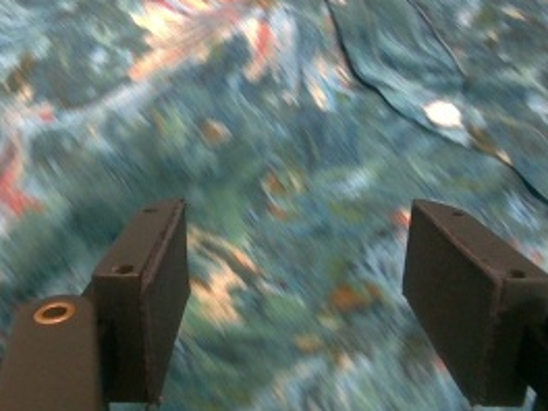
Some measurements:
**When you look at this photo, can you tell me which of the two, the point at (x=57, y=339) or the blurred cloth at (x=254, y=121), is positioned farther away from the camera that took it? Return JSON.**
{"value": "blurred cloth at (x=254, y=121)"}

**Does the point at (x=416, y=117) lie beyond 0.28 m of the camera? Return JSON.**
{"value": false}

